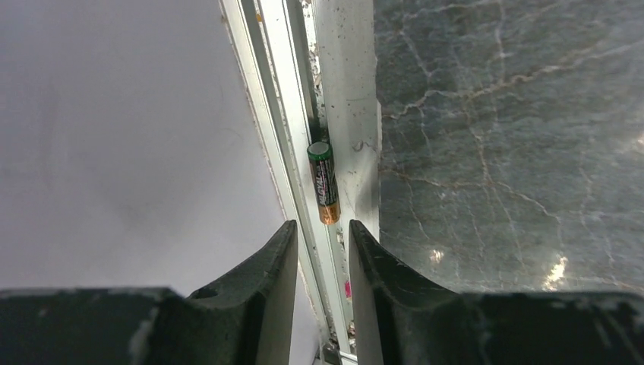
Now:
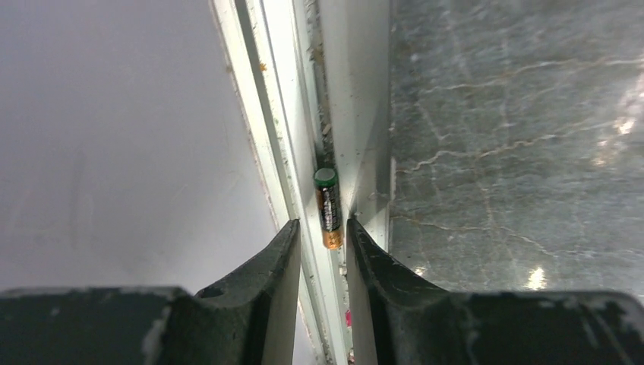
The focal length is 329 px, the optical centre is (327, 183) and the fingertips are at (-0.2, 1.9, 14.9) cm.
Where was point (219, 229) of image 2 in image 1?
[214, 187]
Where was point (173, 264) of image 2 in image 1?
[163, 215]
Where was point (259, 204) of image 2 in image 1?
[258, 167]
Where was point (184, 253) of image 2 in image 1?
[176, 206]
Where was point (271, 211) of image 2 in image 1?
[271, 176]
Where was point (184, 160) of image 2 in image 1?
[172, 110]
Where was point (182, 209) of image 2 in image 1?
[172, 161]
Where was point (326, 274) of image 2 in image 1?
[324, 248]
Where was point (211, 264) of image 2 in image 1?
[207, 218]
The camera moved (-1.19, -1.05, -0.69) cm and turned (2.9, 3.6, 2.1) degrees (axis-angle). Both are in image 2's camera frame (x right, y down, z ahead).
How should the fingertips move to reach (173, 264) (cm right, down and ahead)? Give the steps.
Match in image 1: (163, 215)
Lens distortion: small
With the camera's turn undone = (163, 215) rotated by (-2.9, -3.6, -2.1) degrees = (137, 240)
Parallax in x = 137 - 173 = -36 px
Pixels from centre = 137 - 327 = -190 px
Depth = (focal length * move right - pixels from centre * move ahead) / parallax = (329 * (-1.19) - (-190) * (-0.69)) / (-36) = (-391.51 - 131.1) / (-36) = -522.61 / (-36) = 14.5 cm
Right of the camera = (x - centre x) * depth / focal length = (173 - 327) * 14.5 / 329 = -6.8 cm
Down from the camera = (y - centre y) * depth / focal length = (264 - 183) * 14.5 / 329 = 3.6 cm
From the fingertips = (right, down, depth) - fingertips = (-6.8, 3.6, 14.5) - (-0.2, 1.9, 14.9) = (-6.6, 1.7, -0.4) cm
Between the fingers? no
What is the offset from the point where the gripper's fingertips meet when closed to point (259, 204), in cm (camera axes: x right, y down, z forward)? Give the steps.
Match in image 1: (258, 167)
Lens distortion: small
With the camera's turn undone = (258, 167) rotated by (-2.9, -3.6, -2.1) degrees = (236, 187)
Parallax in x = 236 - 259 = -23 px
Pixels from centre = 236 - 327 = -91 px
Depth = (focal length * move right - pixels from centre * move ahead) / parallax = (329 * (-1.19) - (-91) * (-0.69)) / (-23) = (-391.51 - 62.79) / (-23) = -454.3 / (-23) = 19.8 cm
Right of the camera = (x - centre x) * depth / focal length = (259 - 327) * 19.8 / 329 = -4.1 cm
Down from the camera = (y - centre y) * depth / focal length = (204 - 183) * 19.8 / 329 = 1.3 cm
From the fingertips = (right, down, depth) - fingertips = (-4.1, 1.3, 19.8) - (-0.2, 1.9, 14.9) = (-3.9, -0.6, 4.9) cm
Between the fingers? no
